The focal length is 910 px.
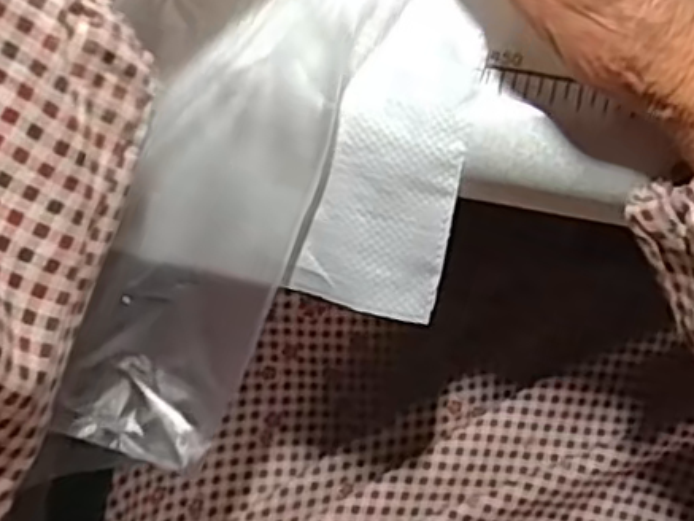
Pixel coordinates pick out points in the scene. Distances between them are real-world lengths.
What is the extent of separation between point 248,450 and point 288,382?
45 mm

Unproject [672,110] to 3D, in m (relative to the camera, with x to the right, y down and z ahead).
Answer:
(0.108, -0.050, 0.284)

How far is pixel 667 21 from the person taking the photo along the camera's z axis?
0.27 meters

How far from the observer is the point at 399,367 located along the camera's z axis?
1.860 ft

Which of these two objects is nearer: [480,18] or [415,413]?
[480,18]

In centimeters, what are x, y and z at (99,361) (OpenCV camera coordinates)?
(-9.5, 3.9, 40.1)

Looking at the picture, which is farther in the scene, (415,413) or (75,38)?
(415,413)

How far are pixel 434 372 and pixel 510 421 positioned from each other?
6.8 cm

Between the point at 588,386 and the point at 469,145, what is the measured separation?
23.1 centimetres

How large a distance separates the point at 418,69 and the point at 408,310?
9.6 cm

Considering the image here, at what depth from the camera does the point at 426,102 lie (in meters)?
0.34

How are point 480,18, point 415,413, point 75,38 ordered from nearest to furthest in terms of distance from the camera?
point 75,38
point 480,18
point 415,413

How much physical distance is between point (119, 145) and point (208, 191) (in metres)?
0.07

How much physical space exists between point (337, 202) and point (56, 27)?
12.7 centimetres

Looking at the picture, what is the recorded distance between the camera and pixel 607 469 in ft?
1.60

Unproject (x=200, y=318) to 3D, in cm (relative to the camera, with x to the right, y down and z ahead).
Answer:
(-5.3, 2.2, 37.7)

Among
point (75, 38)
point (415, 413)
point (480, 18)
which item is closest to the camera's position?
point (75, 38)

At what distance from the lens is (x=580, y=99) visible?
0.33 meters

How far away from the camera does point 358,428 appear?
53.9 centimetres

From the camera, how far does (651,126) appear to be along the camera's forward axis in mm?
322

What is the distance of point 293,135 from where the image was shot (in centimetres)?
35.3

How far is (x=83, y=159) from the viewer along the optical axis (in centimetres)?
29.5
